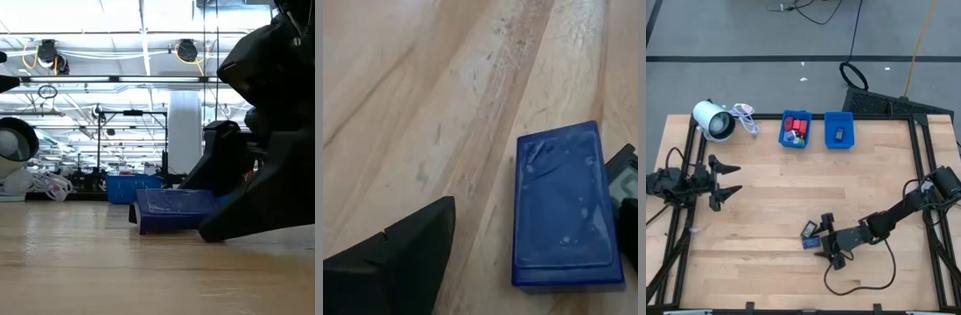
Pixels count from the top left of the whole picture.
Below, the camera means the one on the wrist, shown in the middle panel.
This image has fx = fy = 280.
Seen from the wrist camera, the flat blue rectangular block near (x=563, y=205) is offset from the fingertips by 0.9 cm to the right.
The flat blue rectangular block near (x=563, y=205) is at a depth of 9.7 cm.
